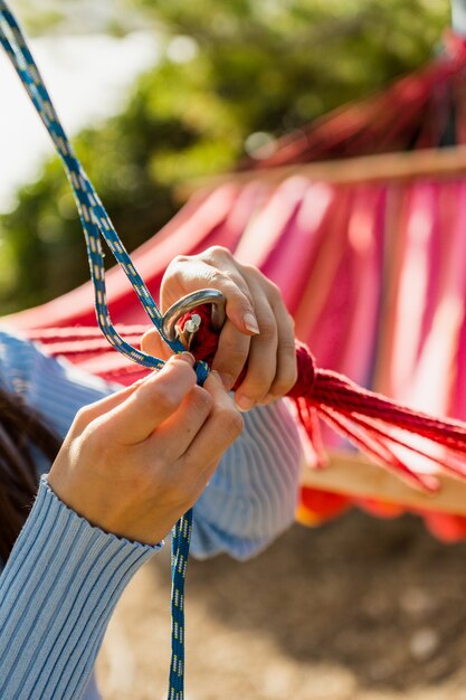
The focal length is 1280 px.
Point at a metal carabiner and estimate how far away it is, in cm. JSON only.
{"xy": [196, 318], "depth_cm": 81.9}
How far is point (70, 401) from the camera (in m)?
1.054
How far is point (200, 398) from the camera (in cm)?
75.7
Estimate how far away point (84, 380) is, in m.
1.067
